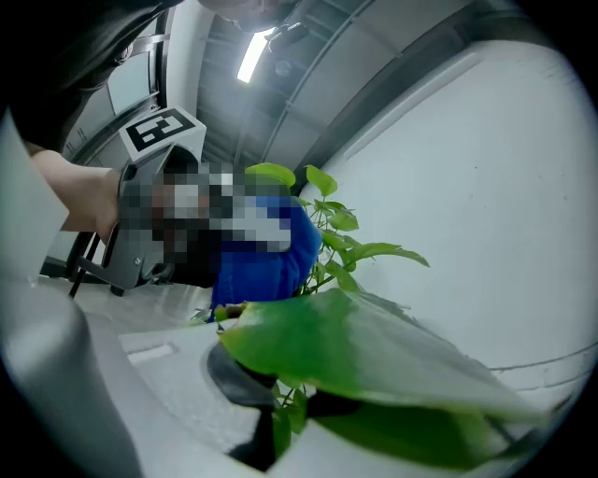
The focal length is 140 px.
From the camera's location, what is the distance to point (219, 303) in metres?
0.096

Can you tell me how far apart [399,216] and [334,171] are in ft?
4.109

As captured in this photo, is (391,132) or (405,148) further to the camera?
(391,132)

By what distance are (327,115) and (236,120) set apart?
157.9cm

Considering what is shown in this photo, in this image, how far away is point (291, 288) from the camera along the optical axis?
12.6 centimetres

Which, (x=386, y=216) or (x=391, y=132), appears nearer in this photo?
(x=386, y=216)

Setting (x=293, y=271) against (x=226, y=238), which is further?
(x=293, y=271)

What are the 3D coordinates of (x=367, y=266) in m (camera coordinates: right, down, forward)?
(0.316, 0.136, 0.615)

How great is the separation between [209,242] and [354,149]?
5.356 feet

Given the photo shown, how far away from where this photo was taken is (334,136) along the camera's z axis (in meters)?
1.784

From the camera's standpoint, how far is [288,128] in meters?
1.597

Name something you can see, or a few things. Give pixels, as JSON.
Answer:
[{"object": "large variegated leaf", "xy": [374, 356]}]

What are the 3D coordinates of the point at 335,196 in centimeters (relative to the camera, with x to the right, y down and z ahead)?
(33.3, -38.7, 126.8)

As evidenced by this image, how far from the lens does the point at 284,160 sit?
2.076 meters

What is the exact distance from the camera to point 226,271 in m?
0.099

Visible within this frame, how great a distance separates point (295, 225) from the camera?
0.442ft

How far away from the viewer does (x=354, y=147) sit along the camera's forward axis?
4.118ft

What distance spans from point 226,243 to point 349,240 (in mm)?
430
